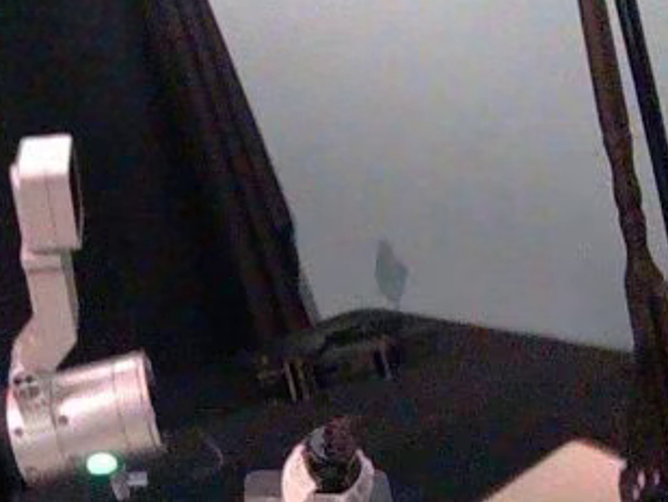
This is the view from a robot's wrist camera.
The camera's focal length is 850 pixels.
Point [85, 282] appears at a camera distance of 986 millimetres.
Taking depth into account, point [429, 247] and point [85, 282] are 409 millimetres apart.
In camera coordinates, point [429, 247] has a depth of 860 millimetres.
